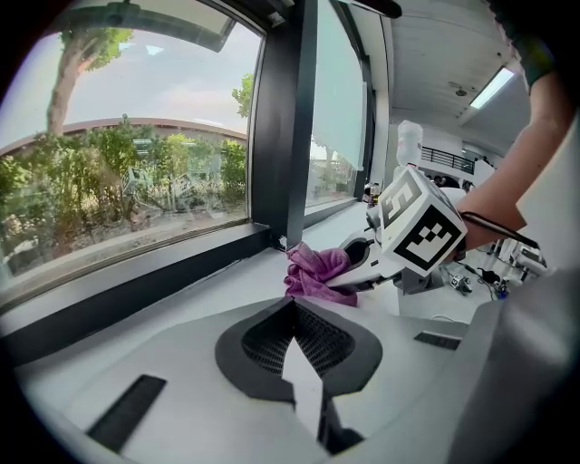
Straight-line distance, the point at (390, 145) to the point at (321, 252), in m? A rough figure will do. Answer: 2.77 m.
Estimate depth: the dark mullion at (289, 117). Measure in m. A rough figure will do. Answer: 0.23 m.
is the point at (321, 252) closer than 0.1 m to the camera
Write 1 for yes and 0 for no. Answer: 0
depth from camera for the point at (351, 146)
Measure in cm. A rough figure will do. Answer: 105 cm.
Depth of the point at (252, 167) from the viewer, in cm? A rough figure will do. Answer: 32 cm.
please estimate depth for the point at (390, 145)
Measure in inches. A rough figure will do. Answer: 73 in.
